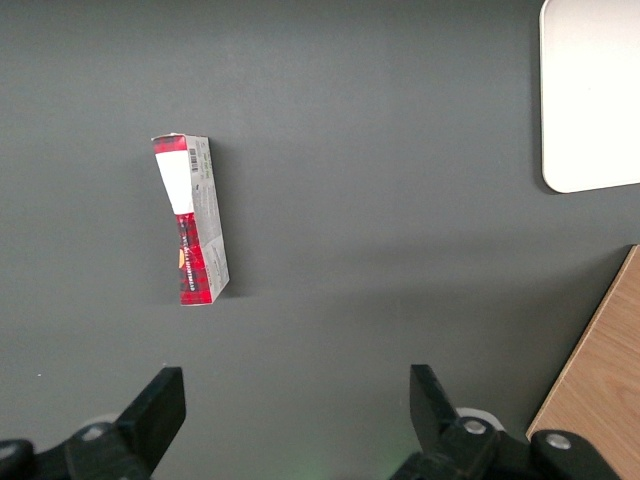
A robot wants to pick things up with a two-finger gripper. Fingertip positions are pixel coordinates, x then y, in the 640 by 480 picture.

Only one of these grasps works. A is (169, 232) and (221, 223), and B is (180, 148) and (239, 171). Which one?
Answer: A

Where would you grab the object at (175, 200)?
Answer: [[165, 216], [224, 232]]

